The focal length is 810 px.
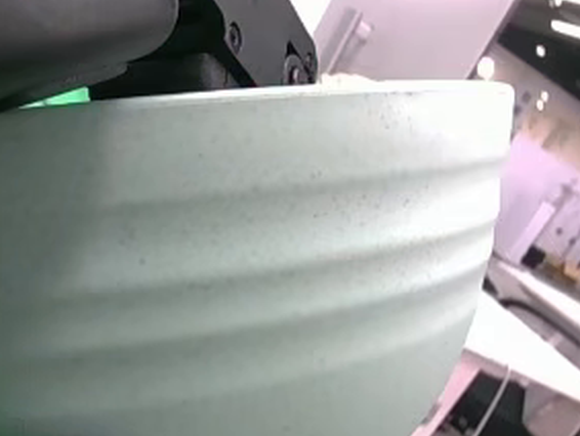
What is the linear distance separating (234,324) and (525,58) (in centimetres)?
641.1

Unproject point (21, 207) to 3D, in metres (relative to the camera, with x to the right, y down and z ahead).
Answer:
(-0.027, -0.001, 0.080)

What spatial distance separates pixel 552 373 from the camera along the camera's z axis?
1408mm

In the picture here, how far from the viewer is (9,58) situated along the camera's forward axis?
2.35 inches

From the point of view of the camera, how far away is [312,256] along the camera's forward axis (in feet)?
0.309

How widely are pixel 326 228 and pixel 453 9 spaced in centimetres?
142.5

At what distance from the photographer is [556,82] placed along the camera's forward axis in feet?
20.170

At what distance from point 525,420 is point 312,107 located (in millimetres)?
2069

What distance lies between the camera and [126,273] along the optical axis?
0.278ft

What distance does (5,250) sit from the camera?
80 millimetres

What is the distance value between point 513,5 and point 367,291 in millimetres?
1343

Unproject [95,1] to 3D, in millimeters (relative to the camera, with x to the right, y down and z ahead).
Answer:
(-16, -18, 66)

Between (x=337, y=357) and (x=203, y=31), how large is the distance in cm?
4.6

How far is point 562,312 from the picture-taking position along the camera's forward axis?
101.30 inches

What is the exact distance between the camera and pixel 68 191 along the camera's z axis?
0.080m

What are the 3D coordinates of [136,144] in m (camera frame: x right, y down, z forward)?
(-0.016, -0.008, 0.081)

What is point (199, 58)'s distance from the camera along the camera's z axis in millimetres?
106
